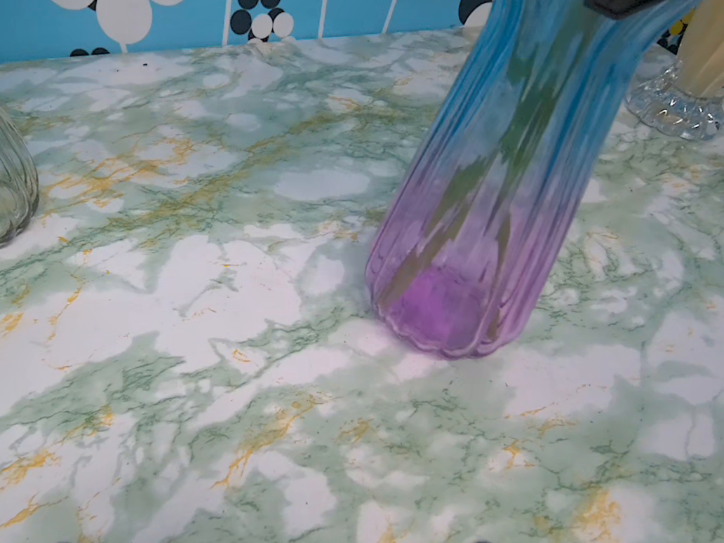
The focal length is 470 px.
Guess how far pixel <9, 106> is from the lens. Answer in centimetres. 39.3 centimetres.
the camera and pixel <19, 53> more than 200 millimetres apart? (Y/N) Y.
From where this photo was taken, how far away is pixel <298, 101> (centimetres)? 49.7 centimetres.
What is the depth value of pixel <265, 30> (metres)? 0.564 metres.
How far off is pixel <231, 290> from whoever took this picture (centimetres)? 31.9 centimetres.
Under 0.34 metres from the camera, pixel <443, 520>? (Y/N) Y.
